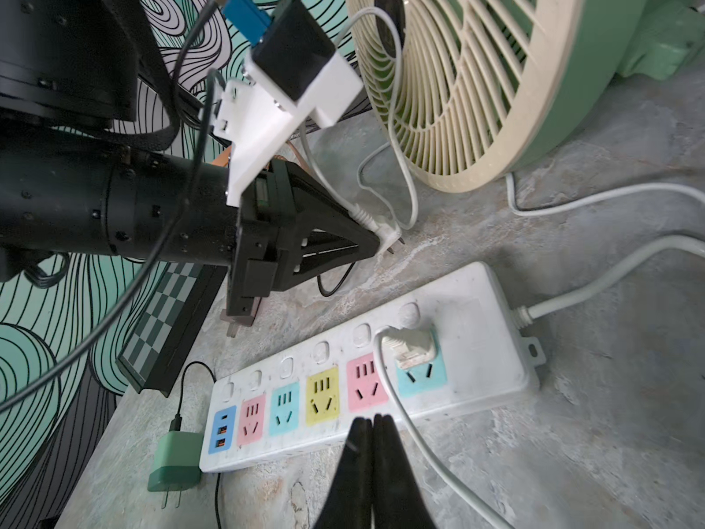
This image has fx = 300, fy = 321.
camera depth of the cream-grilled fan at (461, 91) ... 16.6 centimetres
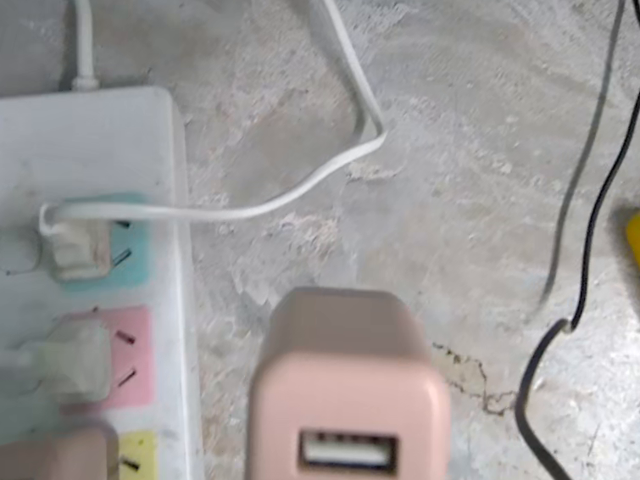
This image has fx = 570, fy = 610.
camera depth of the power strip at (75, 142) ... 22.4 centimetres
